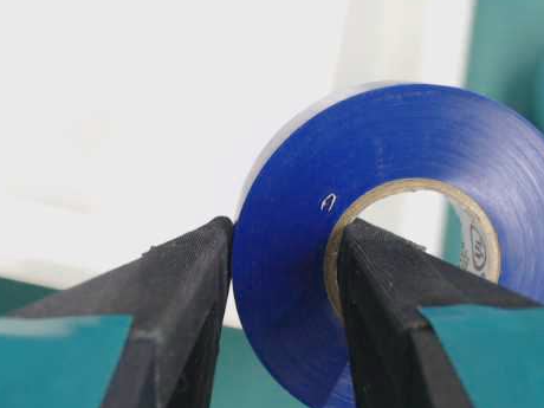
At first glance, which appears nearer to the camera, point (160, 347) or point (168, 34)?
point (160, 347)

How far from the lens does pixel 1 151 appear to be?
0.274 m

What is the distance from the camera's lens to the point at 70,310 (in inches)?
3.79

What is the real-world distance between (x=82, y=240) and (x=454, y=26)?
14.0cm

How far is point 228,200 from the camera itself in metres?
0.273

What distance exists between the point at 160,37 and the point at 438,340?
8.78 inches

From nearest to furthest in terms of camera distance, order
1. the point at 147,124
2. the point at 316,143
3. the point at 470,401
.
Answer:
1. the point at 470,401
2. the point at 316,143
3. the point at 147,124

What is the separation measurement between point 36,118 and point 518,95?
7.06 inches

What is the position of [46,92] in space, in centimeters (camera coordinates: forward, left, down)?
(27.9, 8.4, -4.1)

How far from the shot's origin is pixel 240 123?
0.910 ft

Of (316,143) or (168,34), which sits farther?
(168,34)

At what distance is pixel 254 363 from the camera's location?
26.3cm

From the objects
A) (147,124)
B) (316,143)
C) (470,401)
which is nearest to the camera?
(470,401)

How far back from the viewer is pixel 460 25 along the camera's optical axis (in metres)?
0.243

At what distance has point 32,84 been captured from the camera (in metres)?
0.279

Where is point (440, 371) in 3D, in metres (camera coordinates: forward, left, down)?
(0.079, -0.018, 0.018)

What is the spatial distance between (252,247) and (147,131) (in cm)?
15.1

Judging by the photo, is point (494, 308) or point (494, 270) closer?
point (494, 308)

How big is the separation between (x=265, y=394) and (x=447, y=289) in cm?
17.3

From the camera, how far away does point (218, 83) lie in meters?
0.280

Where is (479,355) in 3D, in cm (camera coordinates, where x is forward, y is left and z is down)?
(8.0, -2.2, 1.6)

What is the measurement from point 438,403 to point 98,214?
8.37 inches

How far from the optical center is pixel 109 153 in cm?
27.5
